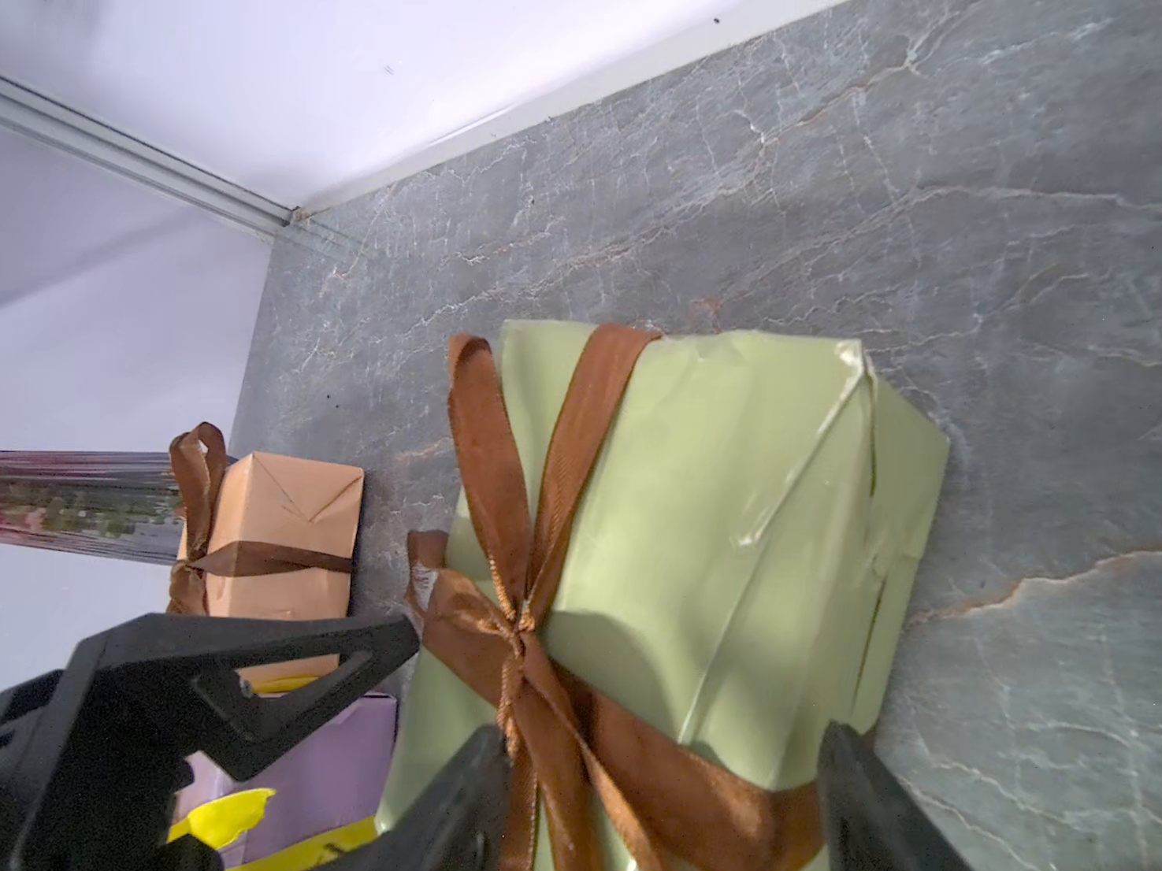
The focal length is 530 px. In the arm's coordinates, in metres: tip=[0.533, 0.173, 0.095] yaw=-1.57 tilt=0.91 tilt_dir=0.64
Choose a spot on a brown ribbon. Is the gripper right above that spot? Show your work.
Brown ribbon: pixel (678, 805)
Going straight down, the gripper lands at: (698, 746)
Offset right in the image ≈ -0.004 m
Offset up in the image ≈ -0.011 m
Image right, in the arm's axes = (cos(yaw), sin(yaw)) = (cos(-1.57), sin(-1.57)) = (0.001, -1.000)
Image up, in the arm's axes = (-sin(yaw), cos(yaw)) = (1.000, 0.001)
Move = offset right * image right + offset up * image up = -0.004 * (0.001, -1.000) + (-0.011) * (1.000, 0.001) = (-0.011, 0.004) m
Target = tip + move = (0.533, 0.173) + (-0.011, 0.004) = (0.522, 0.177) m
Distance to move = sqrt((-0.011)^2 + 0.004^2) = 0.012 m
Lined up (within 0.02 m)? 0.012 < 0.02, so yes
